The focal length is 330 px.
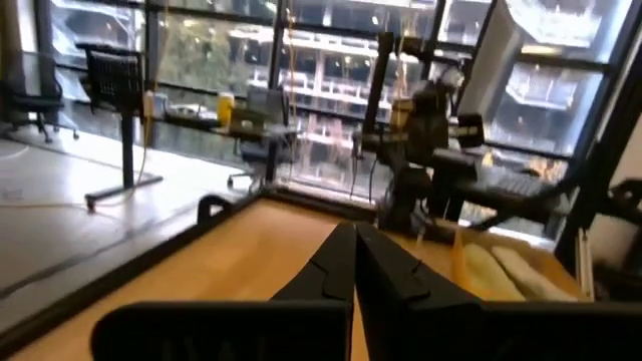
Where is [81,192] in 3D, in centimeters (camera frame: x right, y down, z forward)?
(-201.0, 6.8, 266.9)

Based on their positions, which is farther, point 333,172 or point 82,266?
point 333,172

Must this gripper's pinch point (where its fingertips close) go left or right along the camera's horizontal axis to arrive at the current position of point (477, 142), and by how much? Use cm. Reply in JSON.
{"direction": "right", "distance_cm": 27.5}

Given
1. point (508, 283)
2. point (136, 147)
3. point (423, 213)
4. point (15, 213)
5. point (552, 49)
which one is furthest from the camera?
point (136, 147)

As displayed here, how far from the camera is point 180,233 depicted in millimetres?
579

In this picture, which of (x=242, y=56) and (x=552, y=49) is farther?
(x=242, y=56)

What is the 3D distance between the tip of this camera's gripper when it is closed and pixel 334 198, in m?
0.794

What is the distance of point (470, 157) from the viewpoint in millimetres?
1210

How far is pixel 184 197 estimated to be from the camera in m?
2.938

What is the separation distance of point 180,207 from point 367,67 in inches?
89.23

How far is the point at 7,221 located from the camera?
210.4 centimetres

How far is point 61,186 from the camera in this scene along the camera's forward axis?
2725 millimetres

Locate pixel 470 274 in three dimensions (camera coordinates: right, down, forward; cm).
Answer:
(25.0, 15.4, 54.8)

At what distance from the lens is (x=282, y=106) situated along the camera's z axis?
3.536 meters

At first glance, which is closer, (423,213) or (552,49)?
(423,213)

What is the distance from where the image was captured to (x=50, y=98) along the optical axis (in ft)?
12.985

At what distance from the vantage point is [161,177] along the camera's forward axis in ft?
10.741

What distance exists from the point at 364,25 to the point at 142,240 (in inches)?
112.58

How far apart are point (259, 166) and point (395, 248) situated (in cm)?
293.5

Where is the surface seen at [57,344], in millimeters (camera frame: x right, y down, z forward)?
(-284, 171, 343)

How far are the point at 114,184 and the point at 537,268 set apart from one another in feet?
10.707

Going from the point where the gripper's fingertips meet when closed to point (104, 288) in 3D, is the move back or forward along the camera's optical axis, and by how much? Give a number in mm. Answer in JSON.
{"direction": "forward", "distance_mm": 313}

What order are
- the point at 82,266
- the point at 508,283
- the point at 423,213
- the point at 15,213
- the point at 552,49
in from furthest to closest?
the point at 552,49, the point at 15,213, the point at 82,266, the point at 423,213, the point at 508,283

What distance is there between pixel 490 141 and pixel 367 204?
112.07 inches

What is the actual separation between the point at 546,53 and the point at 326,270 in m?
3.772

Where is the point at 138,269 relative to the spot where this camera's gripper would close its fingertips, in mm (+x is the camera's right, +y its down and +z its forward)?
(-284, 108, 368)

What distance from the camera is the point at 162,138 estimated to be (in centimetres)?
389.4
